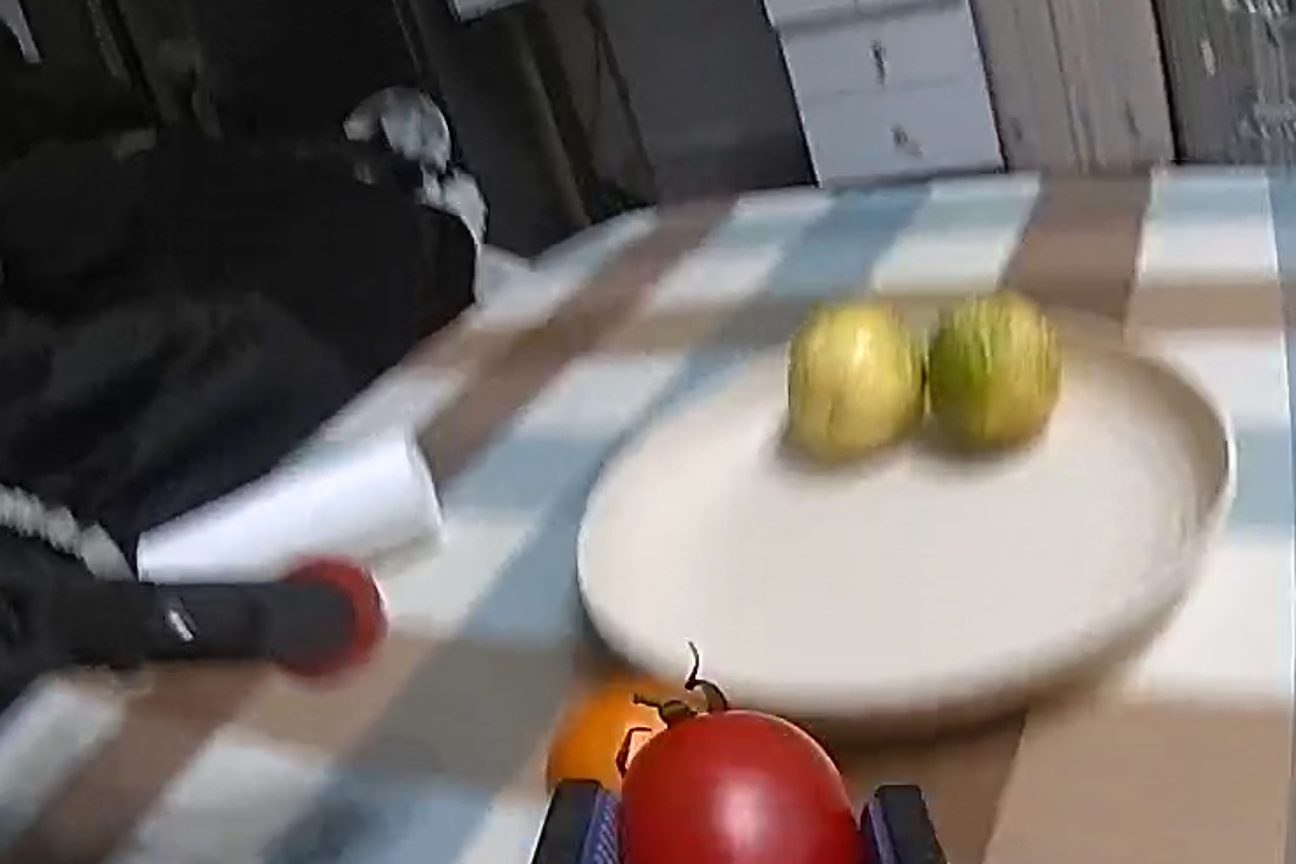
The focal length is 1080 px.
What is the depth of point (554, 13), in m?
2.184
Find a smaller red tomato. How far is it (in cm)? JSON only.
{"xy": [738, 831], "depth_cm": 11.6}
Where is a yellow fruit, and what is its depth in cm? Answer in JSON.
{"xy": [856, 380], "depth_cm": 34.3}
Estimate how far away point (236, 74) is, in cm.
212.3
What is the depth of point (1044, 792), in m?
0.236
